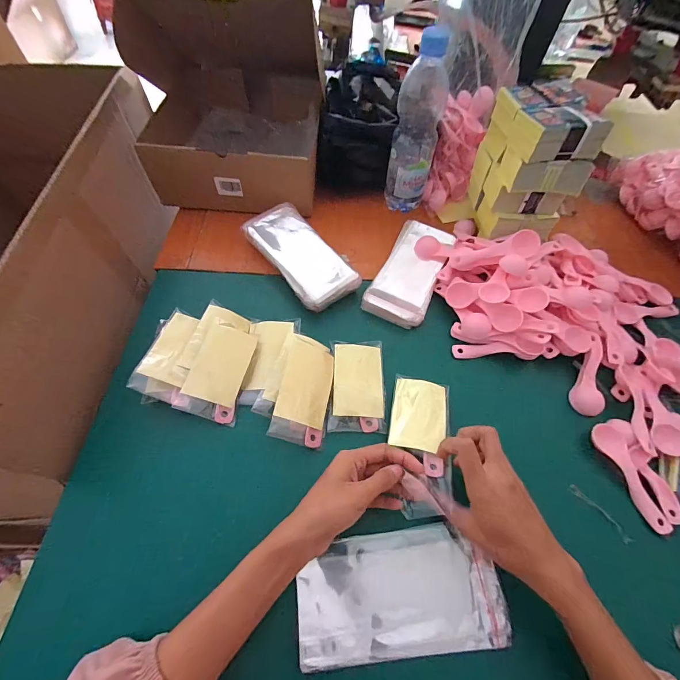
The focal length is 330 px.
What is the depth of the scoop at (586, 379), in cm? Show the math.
Endpoints: (593, 341), (596, 416)
True span ≈ 9.8 cm
Span in pixels = √((596 - 593)² + (416 - 341)²) = 75 px
Depth = focal length × true span / span in pixels = 330 × 9.8 / 75 = 43.1 cm
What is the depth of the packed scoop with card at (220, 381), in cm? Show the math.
Endpoints: (233, 327), (202, 417)
True span ≈ 11.4 cm
Span in pixels = √((233 - 202)² + (417 - 327)²) = 95 px
Depth = focal length × true span / span in pixels = 330 × 11.4 / 95 = 39.6 cm
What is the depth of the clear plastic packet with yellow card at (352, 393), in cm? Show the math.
Endpoints: (356, 344), (355, 432)
True span ≈ 11.0 cm
Span in pixels = √((356 - 355)² + (432 - 344)²) = 88 px
Depth = focal length × true span / span in pixels = 330 × 11.0 / 88 = 41.2 cm
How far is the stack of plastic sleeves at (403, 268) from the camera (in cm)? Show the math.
Endpoints: (426, 224), (388, 321)
True span ≈ 15.9 cm
Span in pixels = √((426 - 388)² + (321 - 224)²) = 104 px
Depth = focal length × true span / span in pixels = 330 × 15.9 / 104 = 50.5 cm
